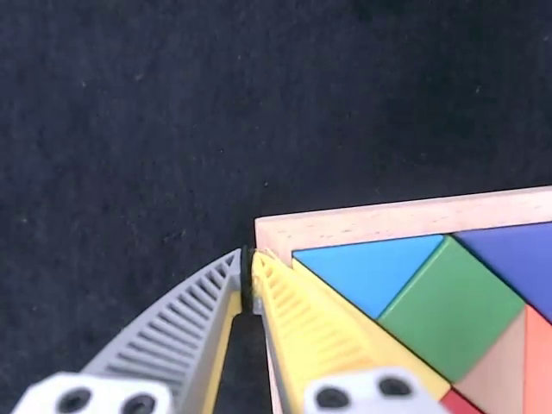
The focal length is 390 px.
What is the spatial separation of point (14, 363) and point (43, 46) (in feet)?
0.314

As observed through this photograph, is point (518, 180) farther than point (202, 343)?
Yes

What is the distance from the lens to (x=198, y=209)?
12.1 centimetres

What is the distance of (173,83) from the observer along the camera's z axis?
0.116 meters

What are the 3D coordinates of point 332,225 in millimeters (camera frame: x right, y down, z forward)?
(20, 7, 120)

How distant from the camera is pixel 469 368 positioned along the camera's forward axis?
12.7 cm

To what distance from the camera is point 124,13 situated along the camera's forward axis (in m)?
0.113

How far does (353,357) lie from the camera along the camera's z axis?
0.279 feet

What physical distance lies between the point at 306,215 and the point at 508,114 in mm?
72

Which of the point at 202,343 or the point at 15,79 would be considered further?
the point at 15,79

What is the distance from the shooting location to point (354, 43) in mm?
119

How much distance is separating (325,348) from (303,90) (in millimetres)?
73

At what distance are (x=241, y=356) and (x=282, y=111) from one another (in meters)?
0.078

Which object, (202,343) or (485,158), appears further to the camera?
(485,158)

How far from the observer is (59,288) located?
4.76 inches

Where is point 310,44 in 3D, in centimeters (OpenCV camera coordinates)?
(1.3, -4.7, 11.8)

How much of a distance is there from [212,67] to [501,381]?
0.447 feet

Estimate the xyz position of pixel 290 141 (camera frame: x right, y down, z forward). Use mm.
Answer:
(7, -19, 120)

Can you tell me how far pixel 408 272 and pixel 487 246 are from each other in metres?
0.026

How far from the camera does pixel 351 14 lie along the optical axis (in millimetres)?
118

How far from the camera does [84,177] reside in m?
0.118
